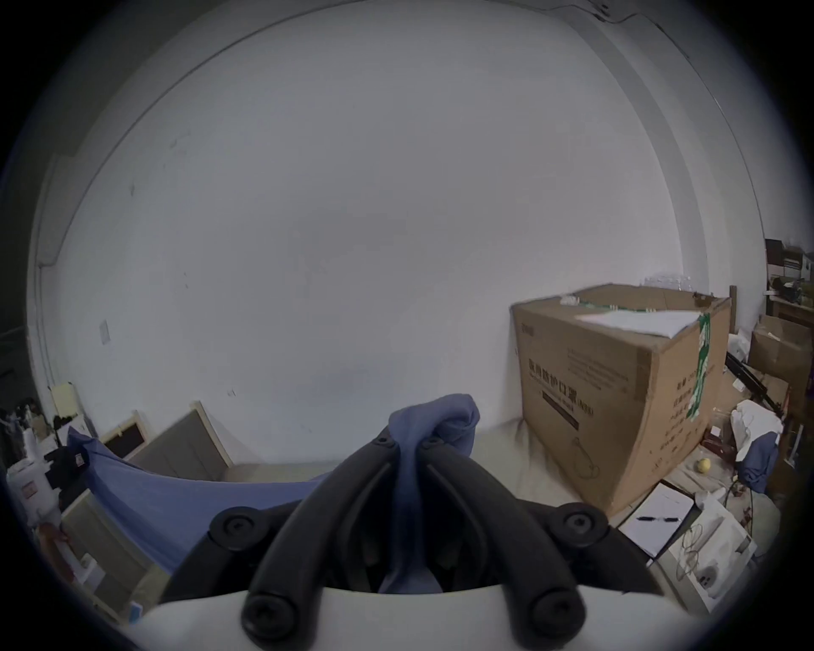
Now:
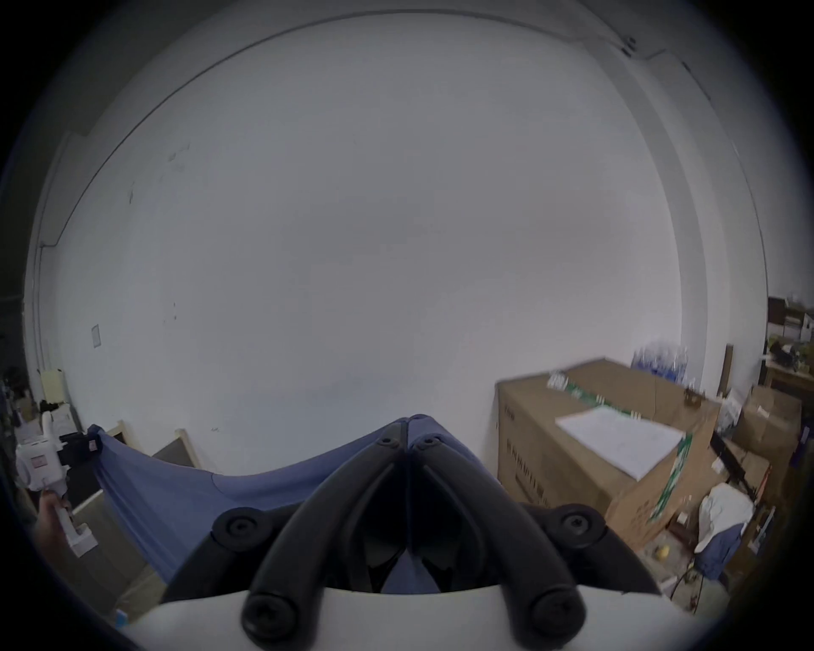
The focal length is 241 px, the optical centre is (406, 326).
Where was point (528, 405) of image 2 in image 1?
[545, 312]
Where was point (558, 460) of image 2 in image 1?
[586, 346]
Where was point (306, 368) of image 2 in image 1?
[322, 306]
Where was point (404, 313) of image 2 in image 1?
[415, 241]
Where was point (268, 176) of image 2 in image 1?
[274, 139]
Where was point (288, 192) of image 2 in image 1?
[295, 149]
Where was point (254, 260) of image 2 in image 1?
[266, 212]
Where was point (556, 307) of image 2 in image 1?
[558, 232]
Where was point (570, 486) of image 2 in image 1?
[605, 368]
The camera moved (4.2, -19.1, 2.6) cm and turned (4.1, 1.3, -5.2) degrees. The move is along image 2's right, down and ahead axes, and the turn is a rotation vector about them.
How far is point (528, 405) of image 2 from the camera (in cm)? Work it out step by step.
Same point in image 1: (545, 312)
Lens distortion: too large to triangulate
Depth: about 63.5 cm
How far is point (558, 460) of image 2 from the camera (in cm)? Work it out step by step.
Same point in image 1: (586, 346)
Lens distortion: too large to triangulate
Depth: about 42.2 cm
